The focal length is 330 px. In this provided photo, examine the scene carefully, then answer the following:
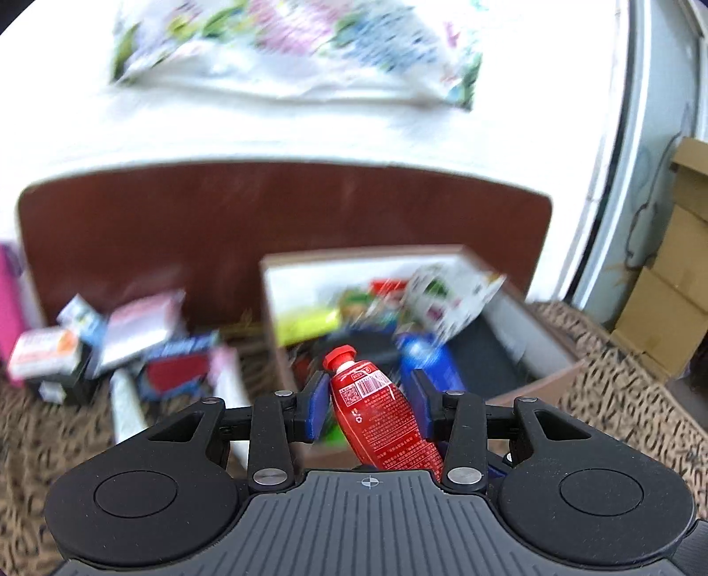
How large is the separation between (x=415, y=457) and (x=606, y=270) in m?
1.030

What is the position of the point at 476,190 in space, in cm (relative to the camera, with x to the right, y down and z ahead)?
(16.7, -16.7, 46.6)

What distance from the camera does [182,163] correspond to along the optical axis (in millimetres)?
305

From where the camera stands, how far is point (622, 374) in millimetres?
456

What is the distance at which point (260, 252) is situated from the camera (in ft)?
1.298

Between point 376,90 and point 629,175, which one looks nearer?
point 376,90

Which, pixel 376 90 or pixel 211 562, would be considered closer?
pixel 211 562

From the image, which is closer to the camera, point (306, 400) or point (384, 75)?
point (306, 400)

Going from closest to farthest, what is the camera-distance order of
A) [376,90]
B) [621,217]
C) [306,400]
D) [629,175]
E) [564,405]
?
[306,400]
[376,90]
[564,405]
[629,175]
[621,217]

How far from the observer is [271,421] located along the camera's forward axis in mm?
82

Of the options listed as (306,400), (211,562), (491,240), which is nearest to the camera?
(211,562)

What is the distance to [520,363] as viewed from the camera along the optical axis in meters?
0.387

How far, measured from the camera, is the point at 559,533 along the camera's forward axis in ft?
0.127

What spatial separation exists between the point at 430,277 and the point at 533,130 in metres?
0.373

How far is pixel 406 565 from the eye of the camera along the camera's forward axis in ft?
0.125

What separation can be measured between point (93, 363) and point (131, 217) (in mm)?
177

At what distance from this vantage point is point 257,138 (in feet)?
1.132

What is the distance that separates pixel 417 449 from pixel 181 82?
0.401 meters

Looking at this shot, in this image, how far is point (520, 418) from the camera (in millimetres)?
85

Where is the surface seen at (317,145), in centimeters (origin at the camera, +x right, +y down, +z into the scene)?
(-6.1, -19.4, 38.1)

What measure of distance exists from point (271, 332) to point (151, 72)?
0.312 meters

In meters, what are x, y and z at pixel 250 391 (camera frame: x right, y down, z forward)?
(-0.137, 0.107, 0.361)

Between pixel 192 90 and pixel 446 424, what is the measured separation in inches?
15.76
